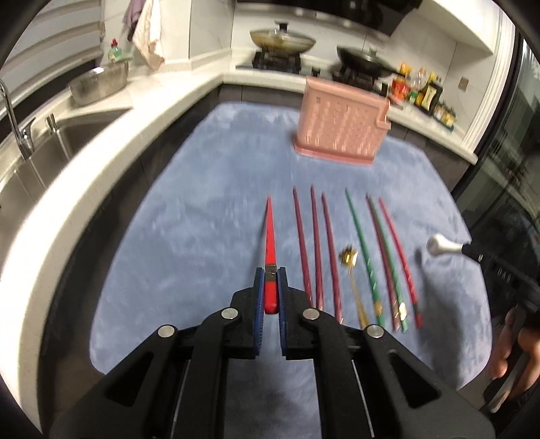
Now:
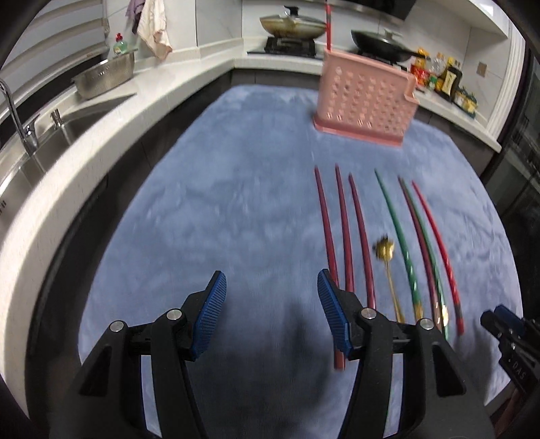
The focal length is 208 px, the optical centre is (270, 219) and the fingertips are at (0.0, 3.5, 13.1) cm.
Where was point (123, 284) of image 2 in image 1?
[134, 286]
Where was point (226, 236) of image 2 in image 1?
[221, 246]
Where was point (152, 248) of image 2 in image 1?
[158, 255]
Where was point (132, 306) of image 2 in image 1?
[144, 305]
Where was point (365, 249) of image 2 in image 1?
[332, 257]
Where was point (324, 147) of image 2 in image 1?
[302, 168]
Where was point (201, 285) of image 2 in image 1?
[204, 286]
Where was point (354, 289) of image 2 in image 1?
[323, 289]
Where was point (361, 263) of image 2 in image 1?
[329, 269]
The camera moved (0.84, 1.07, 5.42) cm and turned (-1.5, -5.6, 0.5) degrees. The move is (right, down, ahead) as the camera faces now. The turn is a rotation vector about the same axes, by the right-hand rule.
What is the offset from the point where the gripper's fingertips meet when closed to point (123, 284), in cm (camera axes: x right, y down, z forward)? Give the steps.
Same point in image 1: (134, 286)
Lens distortion: too large to triangulate
Depth by eye ~ 16.8 cm
Right of the camera ~ -15.3 cm
Down from the camera ~ 6.8 cm
Offset = (right, down, depth) - fingertips = (-15.3, 6.8, 16.8) - (0.0, 3.5, 13.1) = (-15.3, 3.3, 3.7) cm
Is that point where the fingertips would close? no
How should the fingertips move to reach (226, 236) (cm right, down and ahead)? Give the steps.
Same point in image 1: (221, 246)
Lens distortion: small
Corrected for the turn = (221, 246) rotated by (1.5, 5.6, -0.5) degrees = (242, 240)
Shift in x = 242 - 226 = 16 px
Pixels from centre = 242 - 270 = -28 px
Depth = (focal length * move right - pixels from centre * move ahead) / shift = (208 * 0.84 - (-28) * 5.42) / 16 = (174.72 - (-151.76)) / 16 = 326.48 / 16 = 20.4 cm
Right of the camera = (x - centre x) * depth / focal length = (226 - 270) * 20.4 / 208 = -4.3 cm
Down from the camera = (y - centre y) * depth / focal length = (236 - 219) * 20.4 / 208 = 1.7 cm
Offset = (right, down, depth) - fingertips = (-4.3, 1.7, 20.4) - (0.0, 3.5, 13.1) = (-4.3, -1.8, 7.3) cm
Is that point where the fingertips would close? no
